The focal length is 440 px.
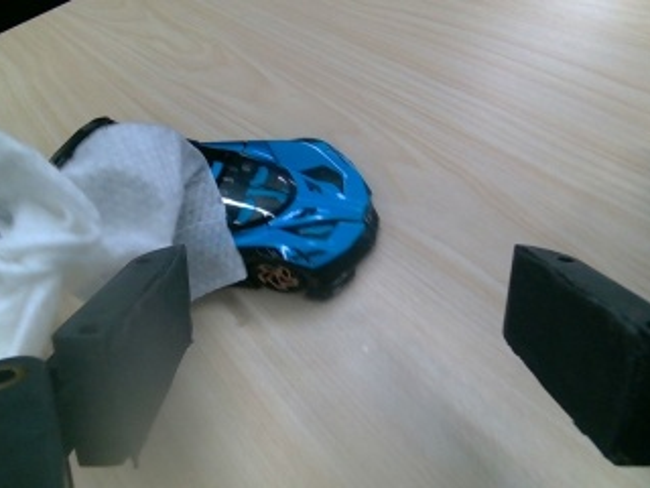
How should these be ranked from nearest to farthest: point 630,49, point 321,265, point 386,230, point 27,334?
point 27,334, point 321,265, point 386,230, point 630,49

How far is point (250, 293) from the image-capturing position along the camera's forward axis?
0.598ft

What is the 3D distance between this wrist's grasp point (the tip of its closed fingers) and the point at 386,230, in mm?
83

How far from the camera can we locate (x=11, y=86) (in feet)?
1.086

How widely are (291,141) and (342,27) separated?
0.151 m

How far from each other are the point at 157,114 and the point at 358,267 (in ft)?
0.577

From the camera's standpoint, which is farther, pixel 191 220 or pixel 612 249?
pixel 612 249

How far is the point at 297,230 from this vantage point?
0.172 meters

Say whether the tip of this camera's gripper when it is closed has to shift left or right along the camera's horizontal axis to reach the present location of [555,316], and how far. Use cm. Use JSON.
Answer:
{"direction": "right", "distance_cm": 3.6}

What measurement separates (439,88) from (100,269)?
209mm

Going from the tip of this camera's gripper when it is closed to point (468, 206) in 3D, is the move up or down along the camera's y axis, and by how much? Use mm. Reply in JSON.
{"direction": "up", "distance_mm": 23}

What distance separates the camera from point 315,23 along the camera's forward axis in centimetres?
31.3

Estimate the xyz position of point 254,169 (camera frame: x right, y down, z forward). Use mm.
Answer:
(-31, -32, 191)

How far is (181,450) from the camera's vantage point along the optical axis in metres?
0.148

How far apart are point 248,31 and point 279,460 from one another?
0.291 metres

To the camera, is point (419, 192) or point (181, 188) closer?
point (181, 188)

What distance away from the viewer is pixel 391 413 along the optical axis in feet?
0.478

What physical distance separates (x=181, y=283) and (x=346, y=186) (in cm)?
11.6

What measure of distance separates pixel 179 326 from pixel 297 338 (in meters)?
0.092

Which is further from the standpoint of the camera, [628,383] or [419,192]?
[419,192]

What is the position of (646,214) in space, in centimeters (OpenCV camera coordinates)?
(12.7, -1.2, 17.8)

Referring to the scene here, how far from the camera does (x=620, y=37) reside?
0.250 metres

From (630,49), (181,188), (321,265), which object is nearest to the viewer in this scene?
(181,188)

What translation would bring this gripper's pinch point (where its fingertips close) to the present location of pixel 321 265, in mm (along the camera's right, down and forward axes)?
(-6, 2, 53)

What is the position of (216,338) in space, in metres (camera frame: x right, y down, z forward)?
(-0.043, 0.037, 0.172)

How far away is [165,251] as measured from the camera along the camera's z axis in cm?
8.1

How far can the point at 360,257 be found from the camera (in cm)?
17.6
